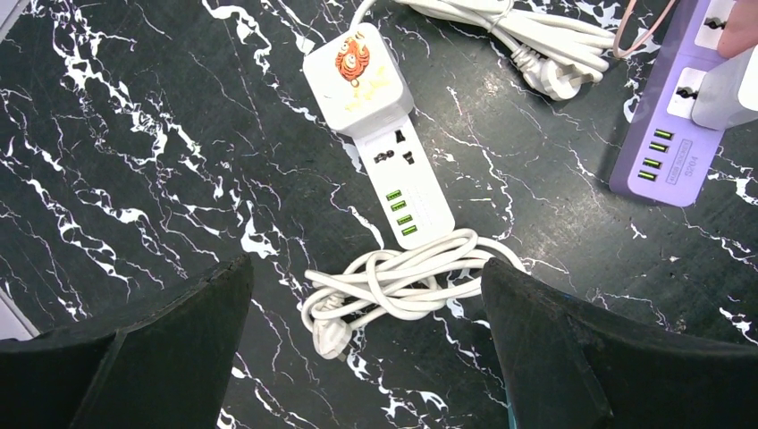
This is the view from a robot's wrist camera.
(1) Interpolating halfway from the purple power strip toward the white adapter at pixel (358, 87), is the new point to the right or left of where you started?
Solution: left
(2) Where, left or right, would the purple power strip be in a left-right mirrored copy of the picture?
Solution: left
